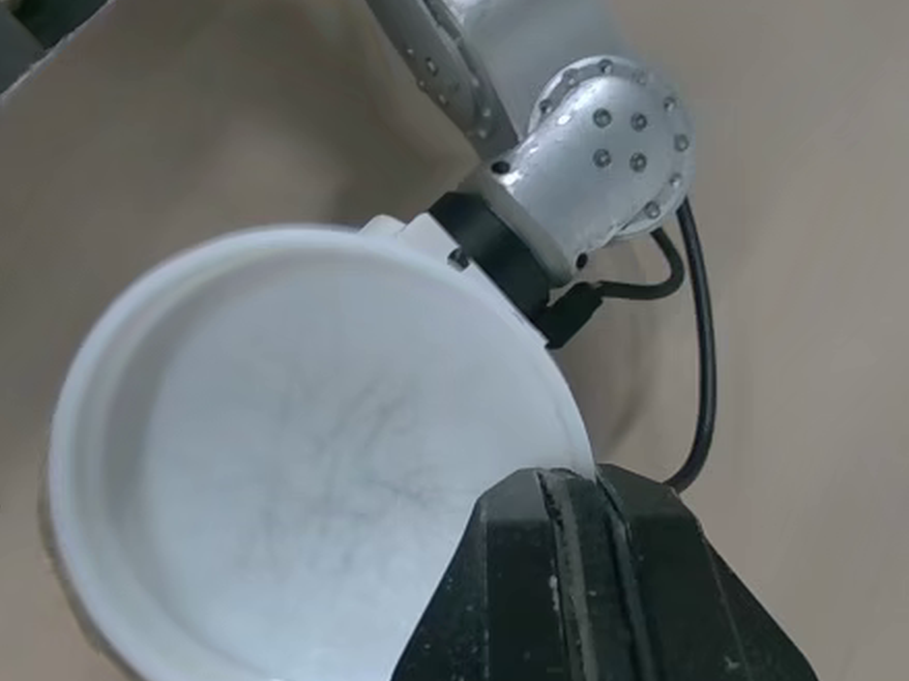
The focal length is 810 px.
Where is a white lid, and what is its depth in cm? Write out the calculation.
Pixel: (292, 412)
Edges: (134, 667), (446, 267)
Size in pixels = sqrt((446 - 134)**2 + (667 - 267)**2) = 507 px
True size ~ 6.1 cm
Distance from the camera = focal length * true size / size in pixels = 810 * 6.1 / 507 = 9.7 cm
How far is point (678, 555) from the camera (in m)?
0.07
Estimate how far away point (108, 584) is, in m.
0.10
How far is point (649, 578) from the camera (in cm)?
6.8
